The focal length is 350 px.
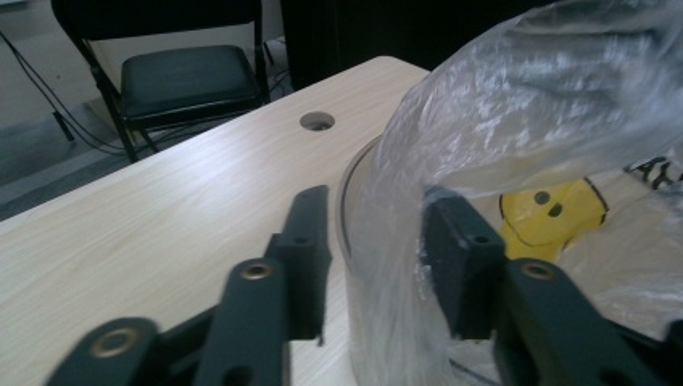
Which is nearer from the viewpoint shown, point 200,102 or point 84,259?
point 84,259

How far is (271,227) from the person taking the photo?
35.7 cm

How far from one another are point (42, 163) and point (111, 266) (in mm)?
1443

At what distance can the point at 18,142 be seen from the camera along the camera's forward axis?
145.6 cm

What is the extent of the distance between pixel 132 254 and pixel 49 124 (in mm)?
1685

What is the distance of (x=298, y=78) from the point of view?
1.59 metres

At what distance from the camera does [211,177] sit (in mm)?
407

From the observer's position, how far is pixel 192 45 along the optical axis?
126.6 centimetres

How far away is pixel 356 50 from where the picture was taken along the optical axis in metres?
1.29

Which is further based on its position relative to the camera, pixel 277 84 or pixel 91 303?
pixel 277 84

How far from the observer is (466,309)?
75 mm

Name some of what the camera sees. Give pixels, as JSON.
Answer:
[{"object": "bucket", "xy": [350, 185]}]

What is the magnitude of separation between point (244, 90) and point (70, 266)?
0.80 m

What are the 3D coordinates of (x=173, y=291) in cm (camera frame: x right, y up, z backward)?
(-14.6, -8.6, -30.2)

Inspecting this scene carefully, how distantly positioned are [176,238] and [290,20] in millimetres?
1295

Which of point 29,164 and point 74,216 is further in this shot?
point 29,164

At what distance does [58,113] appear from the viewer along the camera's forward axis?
56.17 inches

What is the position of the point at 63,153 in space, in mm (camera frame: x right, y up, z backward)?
(-1132, 162, -1411)
